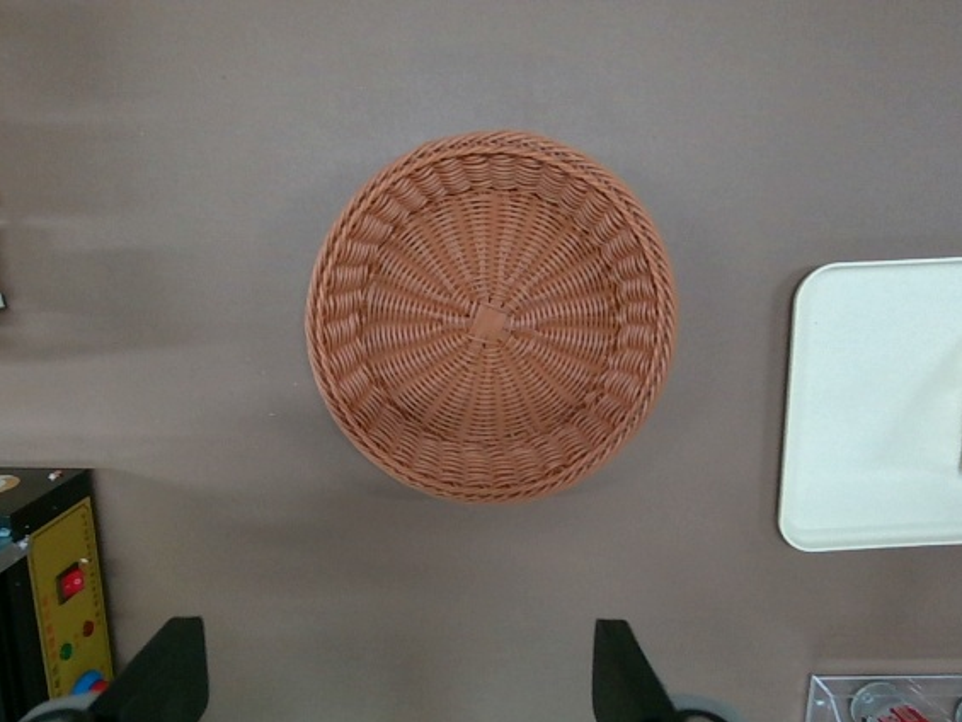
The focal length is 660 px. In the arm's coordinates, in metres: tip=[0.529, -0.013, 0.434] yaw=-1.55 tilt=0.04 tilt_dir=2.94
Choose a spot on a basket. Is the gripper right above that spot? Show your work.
Basket: pixel (492, 314)
Spot straight below the gripper: (441, 379)
Gap right in the image: about 0.044 m
Gap up in the image: about 0.057 m
Image right, in the arm's axes = (cos(yaw), sin(yaw)) = (cos(-1.55), sin(-1.55)) = (0.021, -1.000)
Image up, in the arm's axes = (-sin(yaw), cos(yaw)) = (1.000, 0.021)
Move = gap right * image right + gap up * image up = 0.044 * (0.021, -1.000) + 0.057 * (1.000, 0.021) = (0.058, -0.043) m
Goal = tip + move = (0.529, -0.013) + (0.058, -0.043) = (0.587, -0.056) m
Length of the move = sqrt(0.058^2 + (-0.043)^2) = 0.072 m
Lined up (within 0.02 m)? 0.072 >= 0.02, so no
